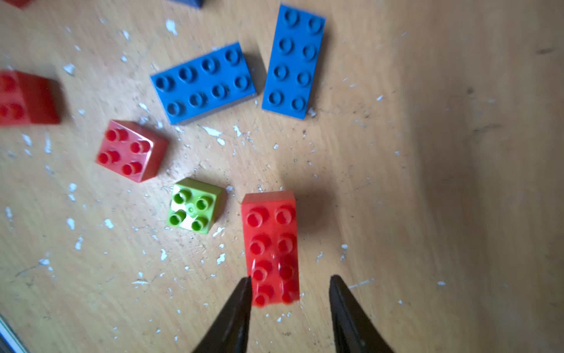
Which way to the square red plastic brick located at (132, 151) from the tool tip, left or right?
left
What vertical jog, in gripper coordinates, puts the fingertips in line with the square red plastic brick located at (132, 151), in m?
up by 0.041
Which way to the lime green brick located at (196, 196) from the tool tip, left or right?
left
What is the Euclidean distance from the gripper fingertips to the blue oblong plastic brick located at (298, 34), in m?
0.141
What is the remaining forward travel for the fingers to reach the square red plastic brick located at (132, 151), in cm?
6.3
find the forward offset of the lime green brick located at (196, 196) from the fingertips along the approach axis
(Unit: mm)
62
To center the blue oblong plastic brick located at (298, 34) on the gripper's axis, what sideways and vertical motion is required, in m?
right by 0.007 and up by 0.107
